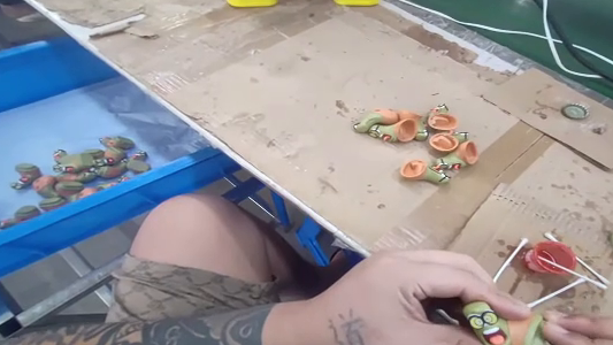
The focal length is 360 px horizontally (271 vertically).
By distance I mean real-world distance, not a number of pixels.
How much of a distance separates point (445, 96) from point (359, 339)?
37.9cm

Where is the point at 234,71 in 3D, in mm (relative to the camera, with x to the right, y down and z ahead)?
(-86, -170, 466)

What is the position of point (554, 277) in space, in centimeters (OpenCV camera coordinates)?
(23.7, 13.3, 31.5)

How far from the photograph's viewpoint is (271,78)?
0.458 m

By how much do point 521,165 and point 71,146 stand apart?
0.725 meters

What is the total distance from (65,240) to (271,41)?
49.3 centimetres

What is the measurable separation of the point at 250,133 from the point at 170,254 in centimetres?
20.4

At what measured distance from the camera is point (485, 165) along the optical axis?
386 millimetres

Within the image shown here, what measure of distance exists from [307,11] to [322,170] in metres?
0.344

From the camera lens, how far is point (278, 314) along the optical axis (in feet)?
0.760

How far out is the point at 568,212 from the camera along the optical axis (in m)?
0.352

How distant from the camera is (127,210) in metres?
0.597

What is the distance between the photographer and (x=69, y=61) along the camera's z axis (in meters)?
0.721

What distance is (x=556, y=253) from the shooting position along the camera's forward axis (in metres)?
0.306

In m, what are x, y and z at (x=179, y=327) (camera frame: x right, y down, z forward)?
(-0.082, 0.137, 0.257)

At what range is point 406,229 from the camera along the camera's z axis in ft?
1.141

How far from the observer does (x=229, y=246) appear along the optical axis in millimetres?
455
